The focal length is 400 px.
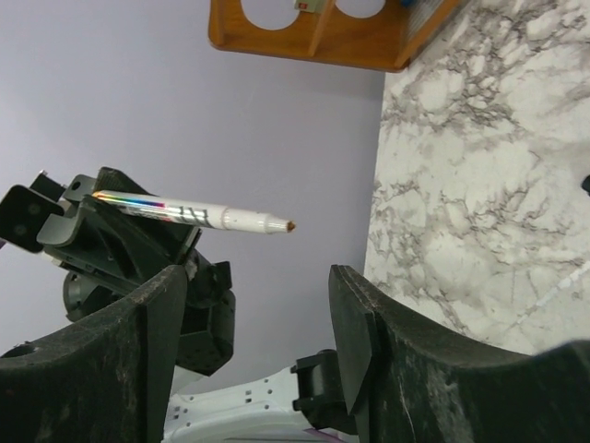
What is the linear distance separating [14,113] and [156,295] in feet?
2.481

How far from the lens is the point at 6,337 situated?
2.297 ft

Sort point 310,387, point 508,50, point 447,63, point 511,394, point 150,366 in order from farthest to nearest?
point 447,63 > point 310,387 > point 508,50 > point 150,366 > point 511,394

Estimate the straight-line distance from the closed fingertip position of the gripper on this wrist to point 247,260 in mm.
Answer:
616

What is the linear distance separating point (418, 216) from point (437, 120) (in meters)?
0.127

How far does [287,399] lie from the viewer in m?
0.483

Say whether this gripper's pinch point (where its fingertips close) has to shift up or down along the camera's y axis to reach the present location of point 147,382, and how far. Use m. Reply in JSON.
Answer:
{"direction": "down", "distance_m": 0.022}

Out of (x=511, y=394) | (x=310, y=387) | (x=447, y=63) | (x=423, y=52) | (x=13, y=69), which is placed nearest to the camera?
(x=511, y=394)

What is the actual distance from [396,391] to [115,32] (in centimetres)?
79.0

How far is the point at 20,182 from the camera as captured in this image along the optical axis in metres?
0.685

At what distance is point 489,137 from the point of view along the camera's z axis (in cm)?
41.3

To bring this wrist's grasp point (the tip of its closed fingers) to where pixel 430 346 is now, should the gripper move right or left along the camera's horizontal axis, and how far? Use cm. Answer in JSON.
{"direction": "right", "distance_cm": 3.8}

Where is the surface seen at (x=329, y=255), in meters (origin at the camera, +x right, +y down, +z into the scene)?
(0.066, 0.065, 0.780)

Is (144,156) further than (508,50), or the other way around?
(144,156)

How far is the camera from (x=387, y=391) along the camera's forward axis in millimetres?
79

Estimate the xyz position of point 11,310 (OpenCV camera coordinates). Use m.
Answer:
(-0.517, 0.162, 0.698)

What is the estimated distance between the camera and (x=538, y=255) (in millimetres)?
335

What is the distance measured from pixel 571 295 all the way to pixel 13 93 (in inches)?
32.94

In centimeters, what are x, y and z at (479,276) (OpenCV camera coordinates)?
(18.6, 5.5, 40.9)

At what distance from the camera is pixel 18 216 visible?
0.914 feet

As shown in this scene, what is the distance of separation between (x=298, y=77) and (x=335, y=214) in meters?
0.264

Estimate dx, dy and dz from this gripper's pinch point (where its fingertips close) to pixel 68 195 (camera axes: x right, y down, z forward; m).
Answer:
(-0.149, -0.038, 0.130)

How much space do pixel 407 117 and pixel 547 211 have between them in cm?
32.2

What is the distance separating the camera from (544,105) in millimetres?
342

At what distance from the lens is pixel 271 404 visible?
485 millimetres
